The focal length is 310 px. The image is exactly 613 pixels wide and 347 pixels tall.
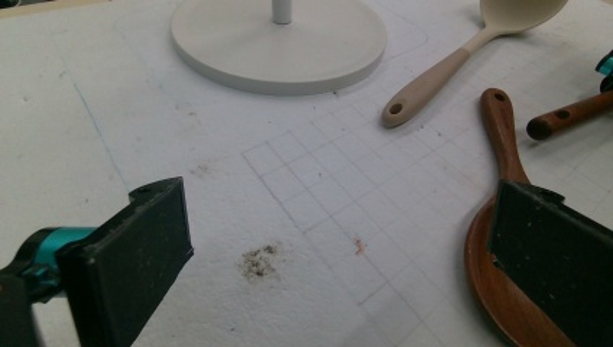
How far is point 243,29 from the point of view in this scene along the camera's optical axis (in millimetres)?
293

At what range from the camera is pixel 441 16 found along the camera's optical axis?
376 mm

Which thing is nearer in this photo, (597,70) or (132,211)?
(132,211)

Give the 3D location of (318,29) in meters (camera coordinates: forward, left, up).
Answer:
(0.307, -0.012, 0.141)

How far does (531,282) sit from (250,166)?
160 millimetres

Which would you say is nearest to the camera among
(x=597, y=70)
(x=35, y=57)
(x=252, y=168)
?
(x=252, y=168)

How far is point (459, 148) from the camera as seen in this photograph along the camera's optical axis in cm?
23.3

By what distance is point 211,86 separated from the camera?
25.4 cm

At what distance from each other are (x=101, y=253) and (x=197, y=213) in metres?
0.126

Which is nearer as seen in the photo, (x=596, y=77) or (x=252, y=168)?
(x=252, y=168)

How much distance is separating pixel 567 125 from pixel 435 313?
0.189 m

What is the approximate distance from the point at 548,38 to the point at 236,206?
16.16 inches

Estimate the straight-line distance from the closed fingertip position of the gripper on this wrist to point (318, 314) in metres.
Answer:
0.073

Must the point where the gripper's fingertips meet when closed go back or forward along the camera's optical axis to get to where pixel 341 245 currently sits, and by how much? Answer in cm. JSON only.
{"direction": "forward", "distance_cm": 6.3}

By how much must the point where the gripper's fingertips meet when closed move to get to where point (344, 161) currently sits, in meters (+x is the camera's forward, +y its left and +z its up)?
(0.103, -0.017, 0.016)

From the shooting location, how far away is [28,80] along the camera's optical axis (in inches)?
9.47

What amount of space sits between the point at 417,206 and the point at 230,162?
12.3 centimetres

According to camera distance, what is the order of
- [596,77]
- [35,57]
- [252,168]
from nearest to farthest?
[252,168]
[35,57]
[596,77]

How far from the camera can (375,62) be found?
11.18 inches

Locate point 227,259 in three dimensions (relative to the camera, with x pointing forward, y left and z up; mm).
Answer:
(166, 42, -45)

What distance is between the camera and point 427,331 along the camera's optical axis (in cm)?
15.2

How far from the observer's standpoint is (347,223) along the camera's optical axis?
18.5cm

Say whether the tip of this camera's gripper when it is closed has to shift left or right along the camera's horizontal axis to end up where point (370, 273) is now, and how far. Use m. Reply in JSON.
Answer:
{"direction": "right", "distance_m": 0.025}

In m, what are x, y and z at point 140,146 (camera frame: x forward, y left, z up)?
(0.209, 0.111, 0.018)

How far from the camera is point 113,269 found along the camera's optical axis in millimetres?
61

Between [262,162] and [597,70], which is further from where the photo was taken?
[597,70]

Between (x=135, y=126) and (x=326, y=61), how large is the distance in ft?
0.525
